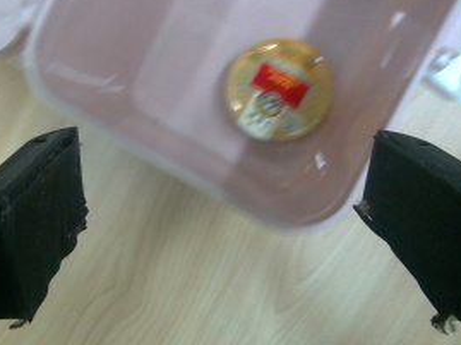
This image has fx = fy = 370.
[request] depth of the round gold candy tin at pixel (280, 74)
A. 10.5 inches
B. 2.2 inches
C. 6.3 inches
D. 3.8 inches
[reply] A. 10.5 inches
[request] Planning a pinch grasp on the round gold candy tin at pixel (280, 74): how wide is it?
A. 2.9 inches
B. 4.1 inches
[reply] A. 2.9 inches
